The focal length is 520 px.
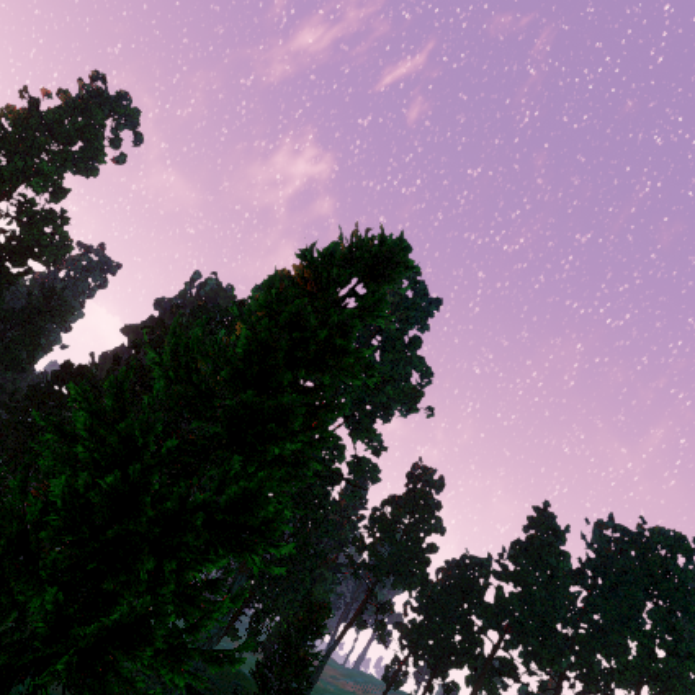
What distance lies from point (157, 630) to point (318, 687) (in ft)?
278

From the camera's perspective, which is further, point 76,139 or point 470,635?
point 76,139

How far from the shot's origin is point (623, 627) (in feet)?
186

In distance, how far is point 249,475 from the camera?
14.4 m

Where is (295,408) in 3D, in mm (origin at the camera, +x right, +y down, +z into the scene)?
(-1281, 1424, 12384)

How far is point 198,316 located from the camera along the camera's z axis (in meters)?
50.7

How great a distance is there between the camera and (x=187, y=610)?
1177 cm

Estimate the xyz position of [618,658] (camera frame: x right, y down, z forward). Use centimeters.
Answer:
(2683, 3093, 5492)

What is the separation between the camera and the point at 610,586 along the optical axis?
59596 millimetres

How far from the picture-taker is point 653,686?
51.8 m

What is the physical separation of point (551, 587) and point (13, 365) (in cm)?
6189

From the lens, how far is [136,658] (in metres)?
9.01

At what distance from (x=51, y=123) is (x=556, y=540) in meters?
77.2

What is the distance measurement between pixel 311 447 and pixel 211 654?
594cm

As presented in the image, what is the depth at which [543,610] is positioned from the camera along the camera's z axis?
54257 mm

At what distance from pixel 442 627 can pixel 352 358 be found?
55081 mm

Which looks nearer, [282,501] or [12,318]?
[282,501]

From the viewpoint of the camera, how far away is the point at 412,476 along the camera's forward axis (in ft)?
222

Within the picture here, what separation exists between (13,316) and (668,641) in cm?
7749

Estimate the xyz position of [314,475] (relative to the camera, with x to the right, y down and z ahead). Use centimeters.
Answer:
(-369, 1359, 5626)

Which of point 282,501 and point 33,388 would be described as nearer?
point 282,501

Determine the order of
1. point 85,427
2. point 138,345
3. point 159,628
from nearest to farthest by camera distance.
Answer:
point 159,628
point 85,427
point 138,345

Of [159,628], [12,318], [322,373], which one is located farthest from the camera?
[12,318]
